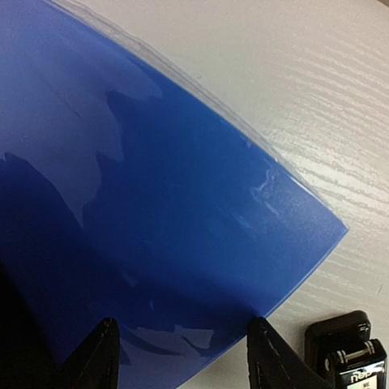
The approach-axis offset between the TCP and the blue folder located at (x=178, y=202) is 0.033 m.
